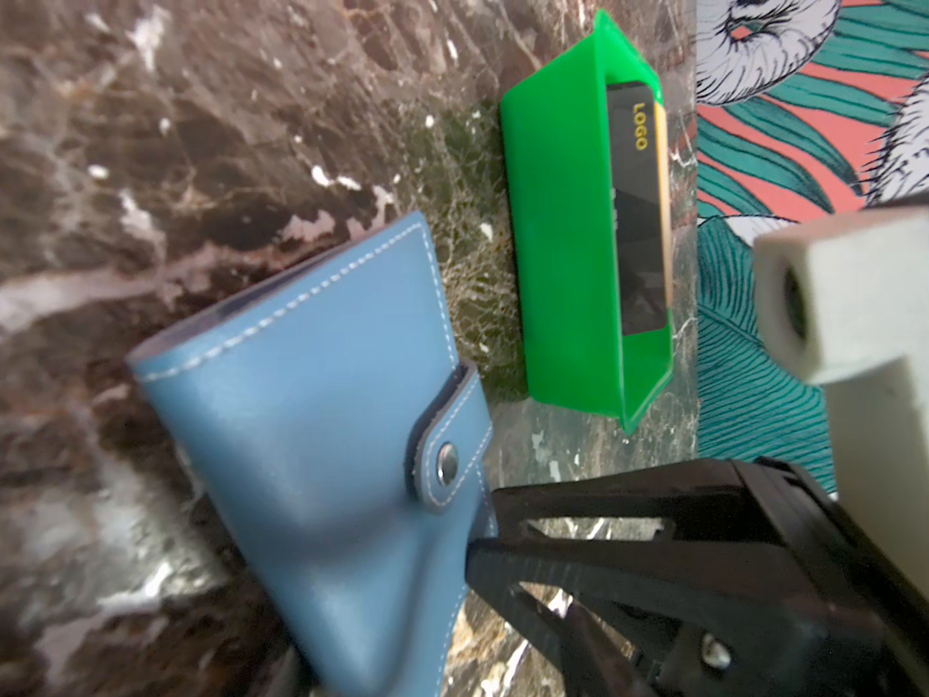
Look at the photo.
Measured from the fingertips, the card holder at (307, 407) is 0.054 m away.
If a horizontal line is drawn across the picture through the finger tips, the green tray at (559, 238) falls above it.
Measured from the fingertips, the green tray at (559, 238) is 0.126 m away.
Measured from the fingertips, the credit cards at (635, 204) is 0.160 m away.
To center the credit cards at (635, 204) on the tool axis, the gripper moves 0.082 m to the right and 0.068 m up.
